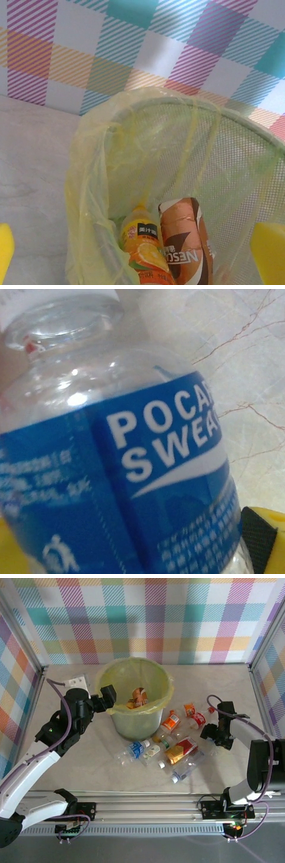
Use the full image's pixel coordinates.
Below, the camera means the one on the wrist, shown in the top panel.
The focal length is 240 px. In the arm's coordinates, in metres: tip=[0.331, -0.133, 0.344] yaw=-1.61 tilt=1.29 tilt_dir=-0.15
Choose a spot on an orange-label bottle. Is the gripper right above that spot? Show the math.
Orange-label bottle: pixel (148, 248)
Where the gripper would land: (96, 276)
Error right in the picture: about 0.090 m
Error up in the picture: about 0.077 m
Picture right, in the arm's axes = (cos(yaw), sin(yaw)) = (cos(-1.61), sin(-1.61)) = (-0.039, -0.999)
Picture up, in the arm's axes = (-sin(yaw), cos(yaw)) = (0.999, -0.039)
Move = error right * picture right + error up * picture up = 0.090 * (-0.039, -0.999) + 0.077 * (0.999, -0.039) = (0.073, -0.093) m
Target = tip + move = (0.331, -0.133) + (0.073, -0.093) = (0.404, -0.226) m
Distance to move = sqrt(0.073^2 + (-0.093)^2) = 0.118 m
Lined up (within 0.02 m)? 0.118 >= 0.02, so no
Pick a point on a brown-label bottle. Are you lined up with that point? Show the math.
Brown-label bottle: pixel (184, 242)
Where the gripper would land: (96, 276)
Error right in the picture: about 0.128 m
Error up in the picture: about 0.081 m
Picture right, in the arm's axes = (cos(yaw), sin(yaw)) = (cos(-1.61), sin(-1.61)) = (-0.039, -0.999)
Picture up, in the arm's axes = (-sin(yaw), cos(yaw)) = (0.999, -0.039)
Move = error right * picture right + error up * picture up = 0.128 * (-0.039, -0.999) + 0.081 * (0.999, -0.039) = (0.076, -0.131) m
Target = tip + move = (0.331, -0.133) + (0.076, -0.131) = (0.407, -0.264) m
Distance to move = sqrt(0.076^2 + (-0.131)^2) = 0.151 m
Lined up (within 0.02 m)? 0.151 >= 0.02, so no
